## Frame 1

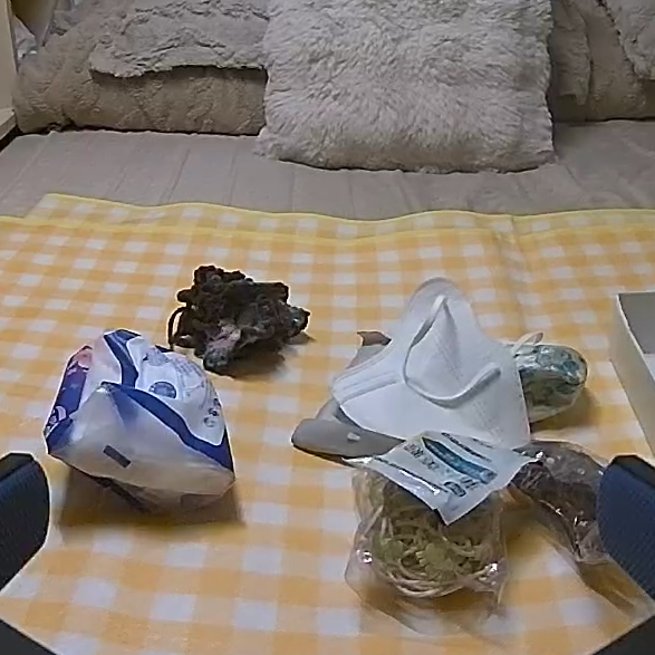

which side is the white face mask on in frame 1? right
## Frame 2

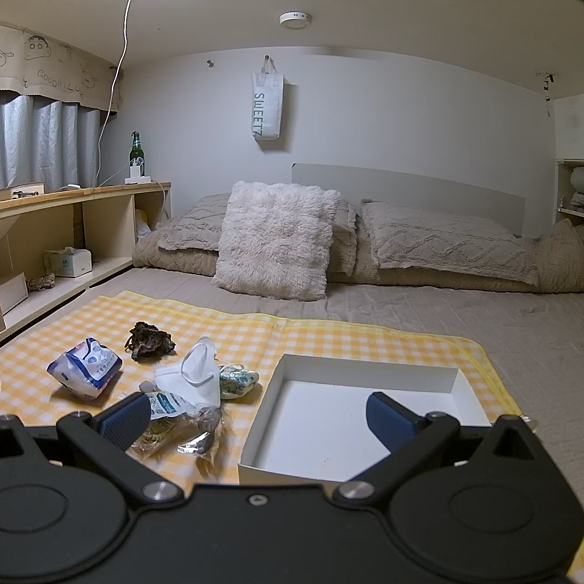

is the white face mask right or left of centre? left
